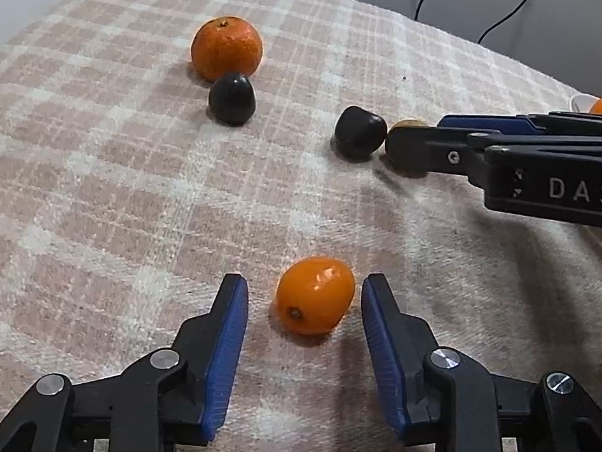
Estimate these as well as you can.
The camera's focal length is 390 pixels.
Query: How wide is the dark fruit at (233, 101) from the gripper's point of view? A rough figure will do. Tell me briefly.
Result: The dark fruit at (233, 101): about 2 cm.
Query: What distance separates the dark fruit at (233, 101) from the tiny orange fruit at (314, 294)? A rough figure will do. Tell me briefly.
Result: approx 10 cm
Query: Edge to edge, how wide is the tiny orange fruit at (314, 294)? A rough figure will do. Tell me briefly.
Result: Approximately 2 cm.
